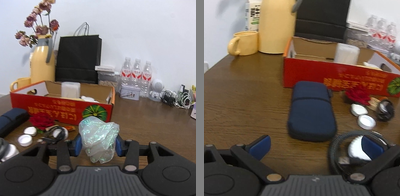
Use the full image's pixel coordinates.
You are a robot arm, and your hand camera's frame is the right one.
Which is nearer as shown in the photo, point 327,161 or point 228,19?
point 327,161

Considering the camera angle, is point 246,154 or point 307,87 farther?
point 307,87

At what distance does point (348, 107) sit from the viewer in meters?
0.276

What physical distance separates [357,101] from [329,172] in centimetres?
15.7

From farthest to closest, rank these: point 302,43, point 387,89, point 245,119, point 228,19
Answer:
point 228,19 → point 302,43 → point 387,89 → point 245,119

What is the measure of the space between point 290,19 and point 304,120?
39.3cm

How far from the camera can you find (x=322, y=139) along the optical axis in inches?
7.45

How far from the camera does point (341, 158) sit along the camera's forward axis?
6.73 inches

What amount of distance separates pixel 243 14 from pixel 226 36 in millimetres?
167

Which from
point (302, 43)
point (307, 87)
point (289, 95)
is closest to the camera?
point (307, 87)

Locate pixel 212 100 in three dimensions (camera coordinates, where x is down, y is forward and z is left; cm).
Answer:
(0.5, 25.7, 18.7)

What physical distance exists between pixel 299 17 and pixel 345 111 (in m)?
0.487

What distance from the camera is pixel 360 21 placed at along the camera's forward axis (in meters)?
0.631

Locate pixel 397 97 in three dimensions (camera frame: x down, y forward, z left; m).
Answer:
(-0.003, 0.335, -0.267)

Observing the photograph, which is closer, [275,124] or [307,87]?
[275,124]

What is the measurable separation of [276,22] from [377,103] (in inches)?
15.81

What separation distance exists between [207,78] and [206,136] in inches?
8.38

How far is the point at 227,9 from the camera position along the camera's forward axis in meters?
0.608

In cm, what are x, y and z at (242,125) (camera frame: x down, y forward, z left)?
(4.4, 21.4, 9.7)

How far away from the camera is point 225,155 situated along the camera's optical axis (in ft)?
0.274

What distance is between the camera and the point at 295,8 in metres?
0.412

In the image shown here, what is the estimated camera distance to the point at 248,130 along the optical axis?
208 millimetres

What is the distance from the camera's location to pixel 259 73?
0.369 meters
